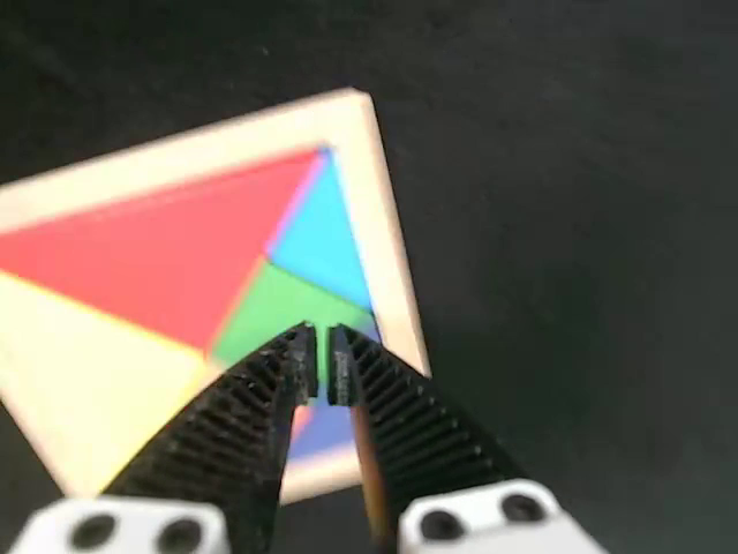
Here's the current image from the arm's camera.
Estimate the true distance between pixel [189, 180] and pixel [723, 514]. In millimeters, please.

259 mm.

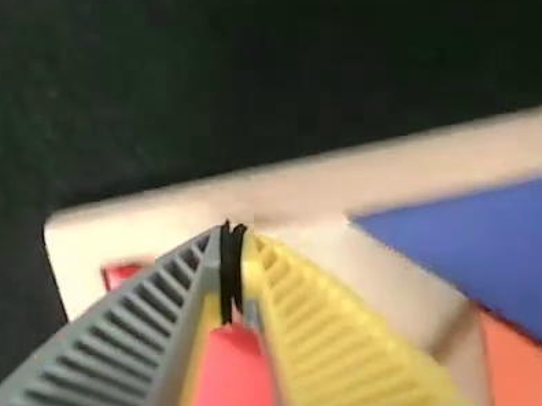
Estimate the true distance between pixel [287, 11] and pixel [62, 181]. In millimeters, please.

55 mm.

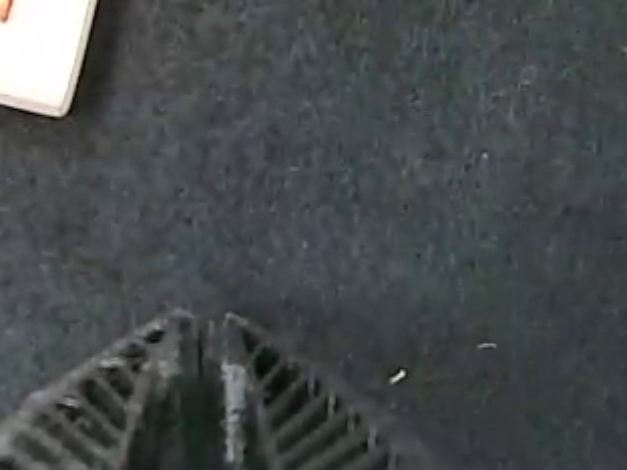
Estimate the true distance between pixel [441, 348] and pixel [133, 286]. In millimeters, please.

49 mm.

